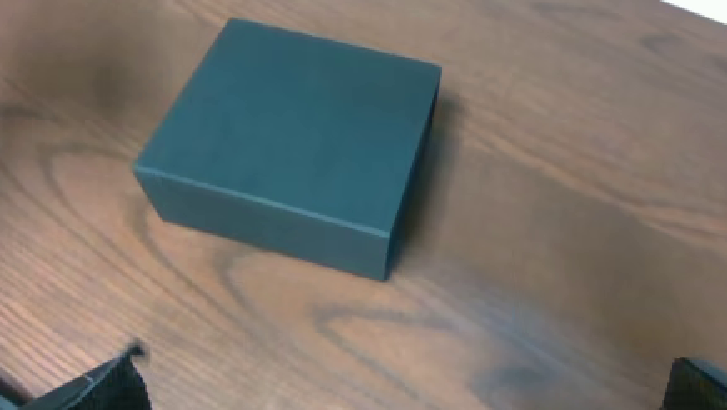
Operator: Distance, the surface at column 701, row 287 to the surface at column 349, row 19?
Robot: Estimated: 46.0 centimeters.
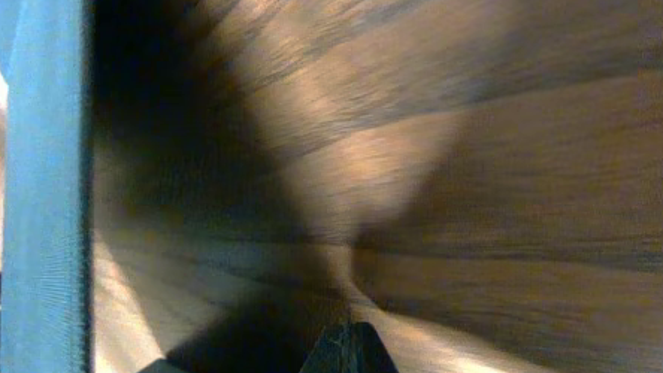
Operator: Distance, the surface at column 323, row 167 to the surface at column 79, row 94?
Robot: Estimated: 4.6 centimeters.
